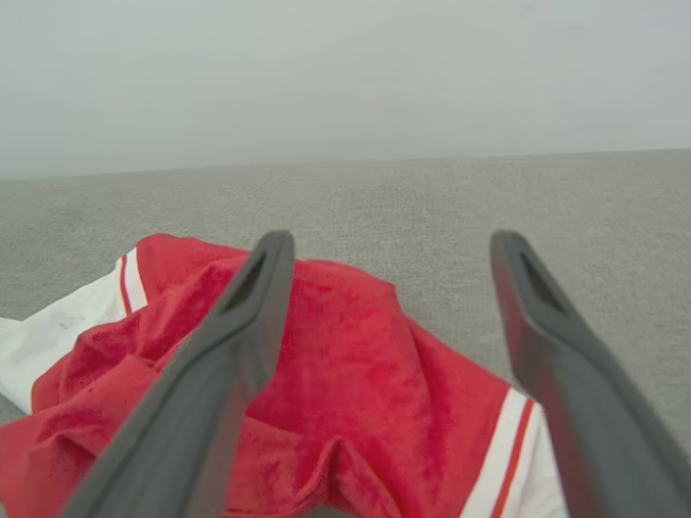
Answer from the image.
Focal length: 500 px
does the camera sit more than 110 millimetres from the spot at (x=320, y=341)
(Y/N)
Y.
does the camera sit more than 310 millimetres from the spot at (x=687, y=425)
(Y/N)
N.
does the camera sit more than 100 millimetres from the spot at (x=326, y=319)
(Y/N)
Y.
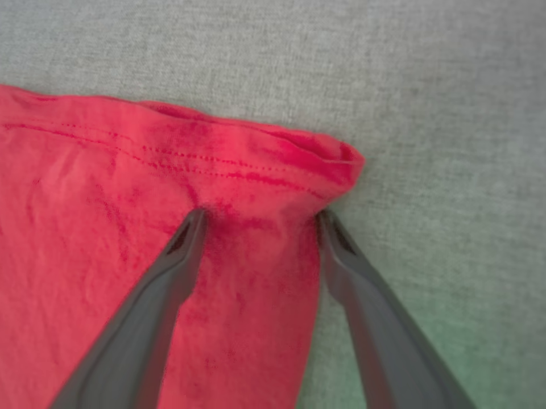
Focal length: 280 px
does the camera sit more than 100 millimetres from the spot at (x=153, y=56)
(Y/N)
Y.
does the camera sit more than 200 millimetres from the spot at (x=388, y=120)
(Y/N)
N.
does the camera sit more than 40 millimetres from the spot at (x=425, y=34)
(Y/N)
Y.
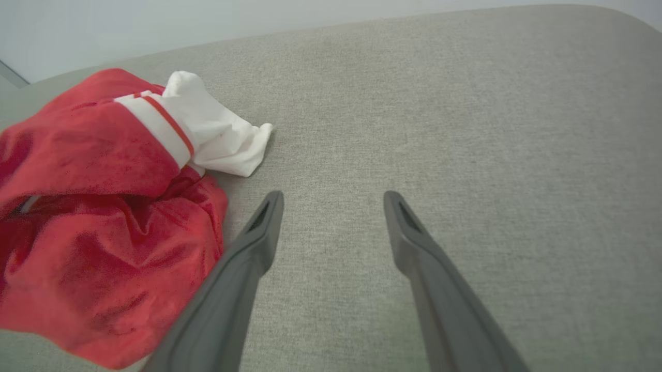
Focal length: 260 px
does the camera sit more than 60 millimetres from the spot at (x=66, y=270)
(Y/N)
Y.
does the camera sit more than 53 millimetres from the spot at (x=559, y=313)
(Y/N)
Y.
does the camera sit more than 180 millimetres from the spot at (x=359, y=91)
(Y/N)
Y.
